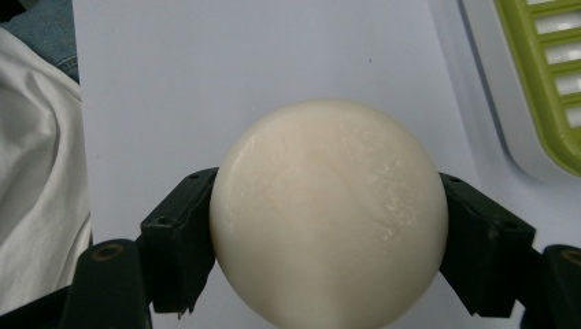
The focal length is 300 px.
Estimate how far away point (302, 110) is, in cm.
7.8
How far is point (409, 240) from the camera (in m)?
0.071
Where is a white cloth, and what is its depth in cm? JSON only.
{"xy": [45, 226], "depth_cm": 22.6}
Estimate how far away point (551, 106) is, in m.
0.122
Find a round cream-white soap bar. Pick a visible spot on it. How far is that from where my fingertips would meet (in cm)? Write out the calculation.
Where the fingertips would meet: pixel (313, 181), depth ≈ 11.2 cm
Round cream-white soap bar: pixel (329, 209), depth ≈ 7.1 cm
Ahead = object depth - fingertip depth = 7.1 - 11.2 = -4.1 cm
Right of the fingertips ≈ 0.1 cm
Down from the fingertips ≈ 0.4 cm
Total distance = √(ahead² + right² + down²) = √((-4.1)² + 0.1² + 0.4²) = 4.1 cm
